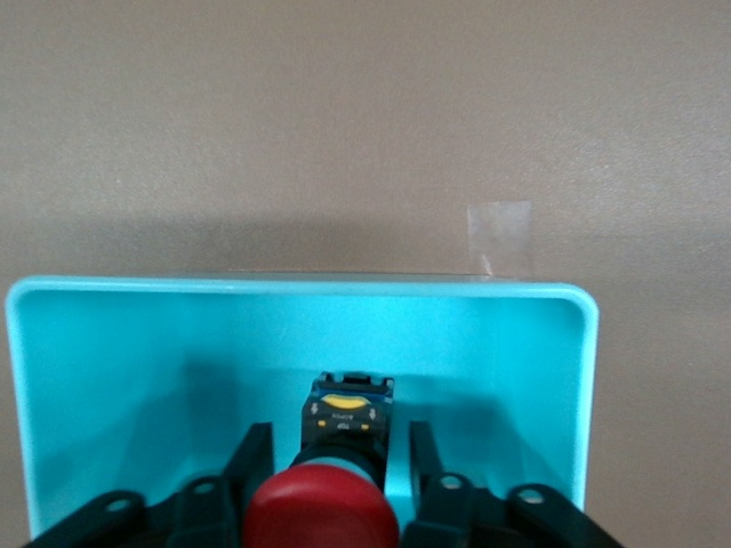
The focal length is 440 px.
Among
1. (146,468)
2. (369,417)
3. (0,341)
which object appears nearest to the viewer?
(369,417)

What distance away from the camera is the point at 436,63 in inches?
6.42

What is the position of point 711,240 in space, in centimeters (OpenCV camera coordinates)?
(12.8, -1.4, 16.4)

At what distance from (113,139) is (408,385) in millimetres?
155

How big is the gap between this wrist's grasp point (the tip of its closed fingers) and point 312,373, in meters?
0.03

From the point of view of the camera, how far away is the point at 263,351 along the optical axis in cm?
18.3

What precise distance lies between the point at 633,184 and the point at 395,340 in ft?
0.35

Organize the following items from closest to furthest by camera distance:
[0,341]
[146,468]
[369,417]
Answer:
[369,417], [146,468], [0,341]

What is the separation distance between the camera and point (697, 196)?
6.39 inches

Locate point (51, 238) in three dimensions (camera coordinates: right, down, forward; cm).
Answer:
(-13.3, -1.7, 18.4)

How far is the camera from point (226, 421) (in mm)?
188

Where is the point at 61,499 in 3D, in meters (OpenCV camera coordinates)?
(-0.087, 0.062, 0.124)

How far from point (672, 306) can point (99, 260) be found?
230 millimetres

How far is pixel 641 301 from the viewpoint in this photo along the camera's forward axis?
0.17 metres

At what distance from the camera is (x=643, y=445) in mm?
176

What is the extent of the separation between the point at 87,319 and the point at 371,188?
0.10 metres

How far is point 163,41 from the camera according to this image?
0.17 m

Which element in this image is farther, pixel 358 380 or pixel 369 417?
pixel 358 380

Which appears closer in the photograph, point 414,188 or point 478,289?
point 478,289

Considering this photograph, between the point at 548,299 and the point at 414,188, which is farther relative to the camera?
the point at 414,188

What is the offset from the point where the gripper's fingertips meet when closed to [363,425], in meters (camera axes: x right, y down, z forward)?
(0.009, -0.017, -0.029)

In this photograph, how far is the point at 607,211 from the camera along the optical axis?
165 mm

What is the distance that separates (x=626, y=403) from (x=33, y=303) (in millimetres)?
203

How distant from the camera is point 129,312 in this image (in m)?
0.15

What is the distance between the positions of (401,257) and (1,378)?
184 millimetres

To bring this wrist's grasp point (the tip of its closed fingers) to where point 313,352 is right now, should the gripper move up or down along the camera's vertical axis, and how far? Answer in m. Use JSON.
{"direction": "up", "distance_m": 0.032}

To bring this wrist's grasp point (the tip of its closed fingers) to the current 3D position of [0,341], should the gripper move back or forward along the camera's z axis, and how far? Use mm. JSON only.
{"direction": "forward", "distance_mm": 27}
